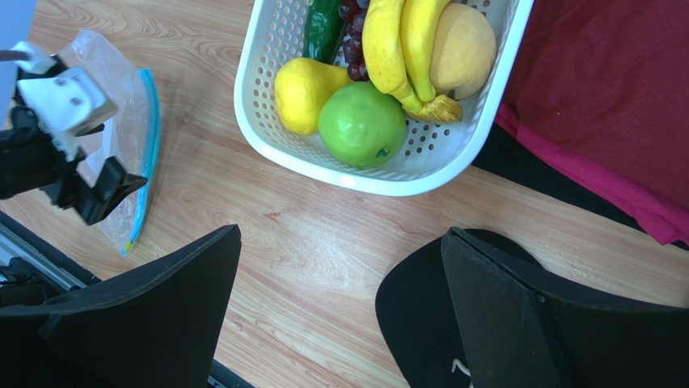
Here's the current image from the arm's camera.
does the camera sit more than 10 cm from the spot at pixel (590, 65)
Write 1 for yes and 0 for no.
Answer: 1
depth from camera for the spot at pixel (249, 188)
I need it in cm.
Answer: Maybe 43.6 cm.
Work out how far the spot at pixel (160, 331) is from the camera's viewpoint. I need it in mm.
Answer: About 86 mm.
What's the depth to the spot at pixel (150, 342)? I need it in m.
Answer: About 0.081 m.
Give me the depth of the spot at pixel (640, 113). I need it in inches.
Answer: About 10.3 in from the camera.
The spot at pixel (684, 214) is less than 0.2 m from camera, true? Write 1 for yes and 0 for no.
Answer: 0
